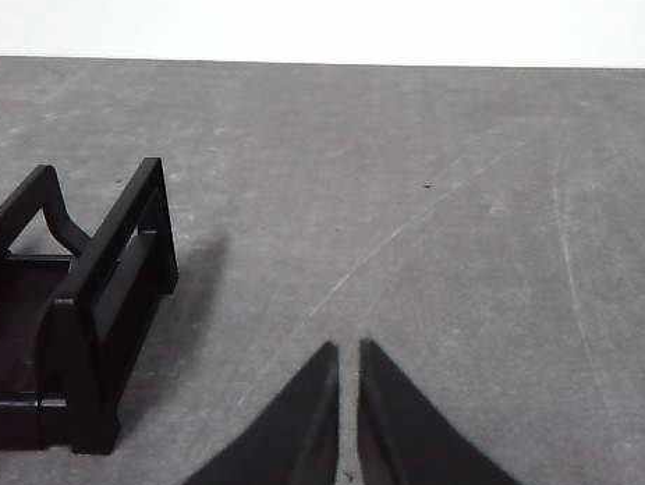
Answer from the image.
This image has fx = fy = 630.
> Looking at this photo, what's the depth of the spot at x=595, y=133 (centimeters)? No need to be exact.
55
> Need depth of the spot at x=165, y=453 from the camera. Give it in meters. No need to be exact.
0.27
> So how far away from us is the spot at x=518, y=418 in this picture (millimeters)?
278
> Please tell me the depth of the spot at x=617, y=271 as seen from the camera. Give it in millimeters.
372
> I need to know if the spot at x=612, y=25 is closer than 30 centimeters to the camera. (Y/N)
N
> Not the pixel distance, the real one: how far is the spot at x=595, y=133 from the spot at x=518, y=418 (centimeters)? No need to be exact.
35
